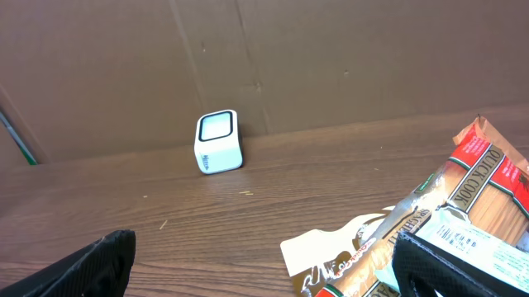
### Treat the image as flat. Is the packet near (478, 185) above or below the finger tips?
Above.

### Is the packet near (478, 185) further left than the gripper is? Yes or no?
No.

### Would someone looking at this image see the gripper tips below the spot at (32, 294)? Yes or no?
No.

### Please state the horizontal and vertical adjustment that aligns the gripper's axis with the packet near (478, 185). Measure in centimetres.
Right 19.3cm, then down 5.9cm.

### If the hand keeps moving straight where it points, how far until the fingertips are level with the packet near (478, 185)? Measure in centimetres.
13.2cm.

